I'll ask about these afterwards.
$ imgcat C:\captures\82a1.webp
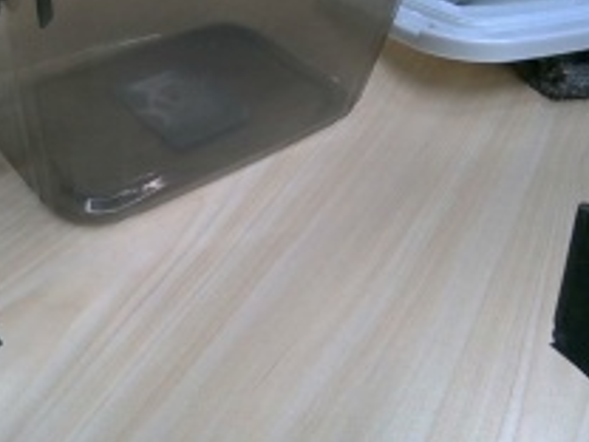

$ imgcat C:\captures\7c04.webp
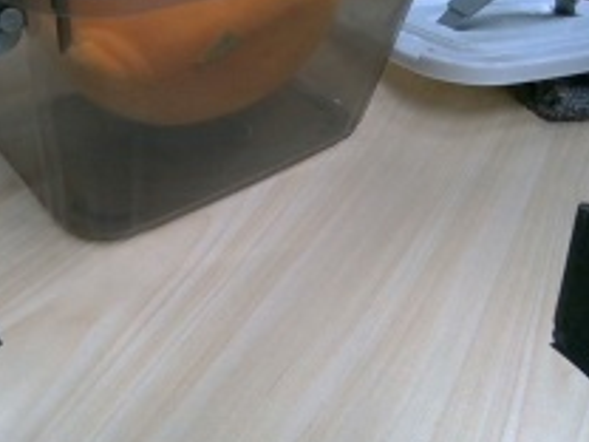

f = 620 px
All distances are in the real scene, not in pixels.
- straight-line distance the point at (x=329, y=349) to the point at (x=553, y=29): 12 in
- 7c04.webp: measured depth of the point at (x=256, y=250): 11 in
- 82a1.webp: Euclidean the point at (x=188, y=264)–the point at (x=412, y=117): 7 in
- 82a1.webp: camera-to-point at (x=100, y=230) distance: 10 in
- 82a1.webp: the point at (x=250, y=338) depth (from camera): 9 in
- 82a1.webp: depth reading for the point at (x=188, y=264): 10 in
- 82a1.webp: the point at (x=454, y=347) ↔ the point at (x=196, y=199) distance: 5 in
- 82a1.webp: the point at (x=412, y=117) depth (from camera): 14 in
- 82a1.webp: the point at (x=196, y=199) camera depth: 11 in
